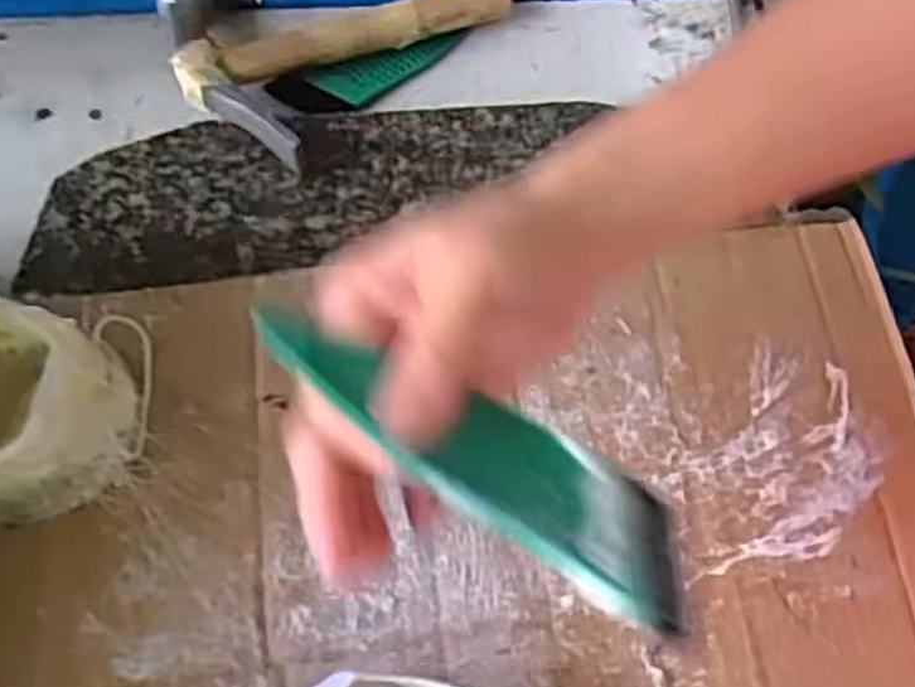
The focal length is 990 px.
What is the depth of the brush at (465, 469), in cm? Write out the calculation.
Edge pixels: (252, 308), (683, 601)
Real size across the view ≈ 14.0 cm
Size in the image = sqrt((683 - 252)^2 + (601 - 308)^2) = 521 px
Distance = focal length * real size / size in the image = 990 * 14.0 / 521 = 26.6 cm
